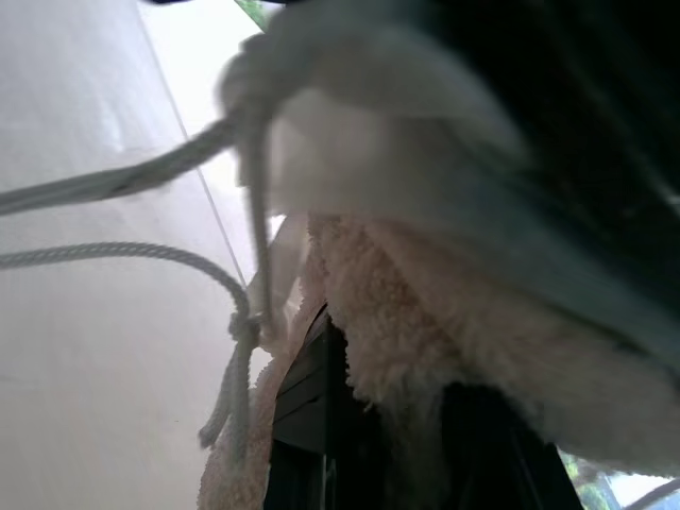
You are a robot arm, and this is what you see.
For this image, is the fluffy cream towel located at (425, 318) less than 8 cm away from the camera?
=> yes
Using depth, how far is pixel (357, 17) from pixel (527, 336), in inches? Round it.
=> roughly 2 in
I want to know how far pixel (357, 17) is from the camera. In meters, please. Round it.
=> Looks like 0.07 m.
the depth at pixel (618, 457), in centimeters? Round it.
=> It's 6 cm away.
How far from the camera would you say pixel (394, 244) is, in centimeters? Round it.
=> I'd say 6 cm.
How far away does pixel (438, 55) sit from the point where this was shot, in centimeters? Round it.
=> Its depth is about 6 cm.
